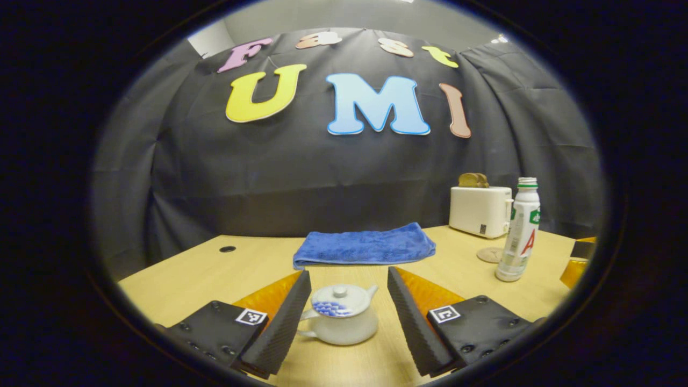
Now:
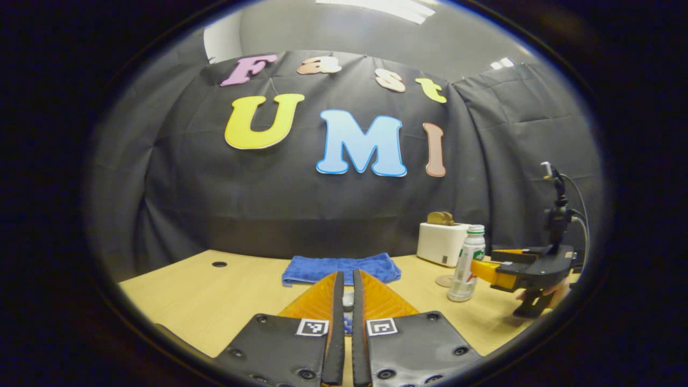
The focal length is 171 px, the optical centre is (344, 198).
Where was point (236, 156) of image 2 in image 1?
[239, 131]
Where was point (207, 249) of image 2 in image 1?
[218, 235]
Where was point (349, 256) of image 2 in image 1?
[373, 228]
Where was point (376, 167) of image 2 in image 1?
[395, 125]
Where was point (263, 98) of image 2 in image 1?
[263, 73]
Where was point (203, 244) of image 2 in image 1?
[213, 230]
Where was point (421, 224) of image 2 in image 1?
[453, 189]
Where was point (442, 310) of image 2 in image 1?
[489, 293]
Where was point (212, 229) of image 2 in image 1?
[221, 211]
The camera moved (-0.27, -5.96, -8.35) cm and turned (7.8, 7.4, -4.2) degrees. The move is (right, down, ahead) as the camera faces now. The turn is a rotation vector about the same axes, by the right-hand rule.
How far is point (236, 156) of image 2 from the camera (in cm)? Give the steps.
In image 1: (239, 131)
Lens distortion: too large to triangulate
Depth by eye ≈ 60.1 cm
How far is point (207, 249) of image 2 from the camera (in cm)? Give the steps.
In image 1: (218, 235)
Lens distortion: too large to triangulate
Depth by eye ≈ 57.5 cm
